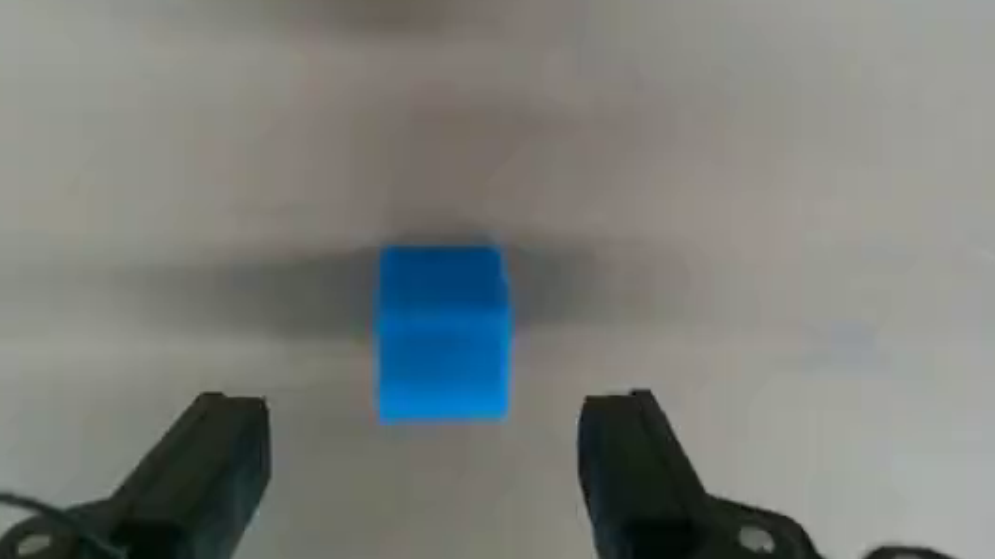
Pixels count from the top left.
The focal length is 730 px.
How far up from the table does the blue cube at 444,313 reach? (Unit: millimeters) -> 37 mm.
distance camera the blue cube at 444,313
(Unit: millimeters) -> 192 mm.
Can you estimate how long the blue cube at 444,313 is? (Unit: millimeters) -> 49 mm.
